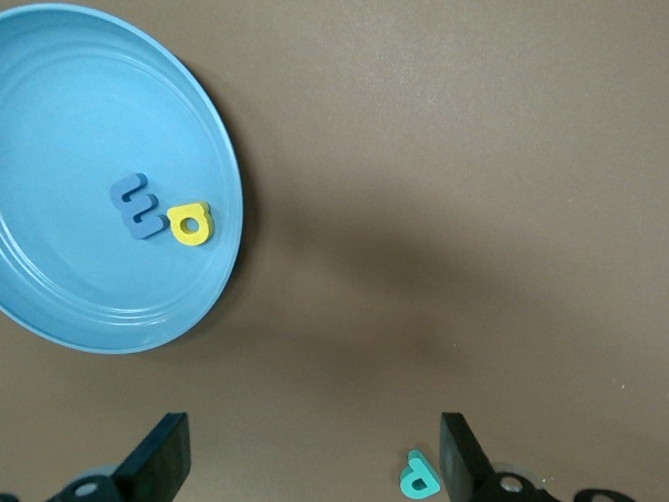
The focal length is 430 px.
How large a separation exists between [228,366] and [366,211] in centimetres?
14.2

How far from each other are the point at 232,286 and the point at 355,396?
0.356 ft

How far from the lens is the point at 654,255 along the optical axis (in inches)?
9.23

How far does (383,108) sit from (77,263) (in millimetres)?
219

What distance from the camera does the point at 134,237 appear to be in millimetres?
265

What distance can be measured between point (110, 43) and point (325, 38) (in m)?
0.118

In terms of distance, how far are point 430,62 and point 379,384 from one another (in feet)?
0.641

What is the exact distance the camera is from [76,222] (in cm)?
27.6

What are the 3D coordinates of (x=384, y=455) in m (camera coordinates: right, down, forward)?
(0.034, 0.141, 0.291)

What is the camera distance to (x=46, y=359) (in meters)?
0.313

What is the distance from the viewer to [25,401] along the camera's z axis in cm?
32.5

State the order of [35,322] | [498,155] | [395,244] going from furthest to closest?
[35,322], [395,244], [498,155]

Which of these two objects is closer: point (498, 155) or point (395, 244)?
point (498, 155)

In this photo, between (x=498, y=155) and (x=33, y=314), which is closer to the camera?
(x=498, y=155)

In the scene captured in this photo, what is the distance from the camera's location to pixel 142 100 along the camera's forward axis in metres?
0.250

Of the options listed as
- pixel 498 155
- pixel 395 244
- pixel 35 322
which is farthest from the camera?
pixel 35 322

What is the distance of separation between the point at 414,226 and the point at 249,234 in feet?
0.329

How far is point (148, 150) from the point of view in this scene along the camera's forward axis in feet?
0.845

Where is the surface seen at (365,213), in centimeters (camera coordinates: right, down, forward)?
(1.8, -2.2, 25.2)

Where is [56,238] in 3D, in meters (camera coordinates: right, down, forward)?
(-0.181, -0.008, 0.281)

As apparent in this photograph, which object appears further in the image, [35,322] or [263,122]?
[35,322]

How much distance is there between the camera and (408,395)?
277 mm

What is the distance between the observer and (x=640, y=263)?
0.776ft
